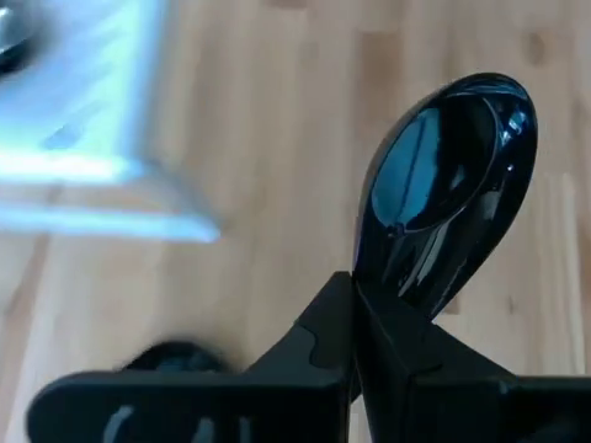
| the glossy black teardrop-shaped mini plate near (448, 185) distance from lens (m) | 0.109 |
| closest between pixel (521, 224) and pixel (282, 62) | pixel (521, 224) |
| pixel (379, 49) camera range (m) | 0.336 |
| pixel (554, 334) distance from viewpoint (m) | 0.279 |
| pixel (393, 179) camera distance (m) | 0.105 |
| camera-to-pixel (17, 229) distance (m) | 0.330 |
| pixel (518, 164) range from camera (m) | 0.111 |
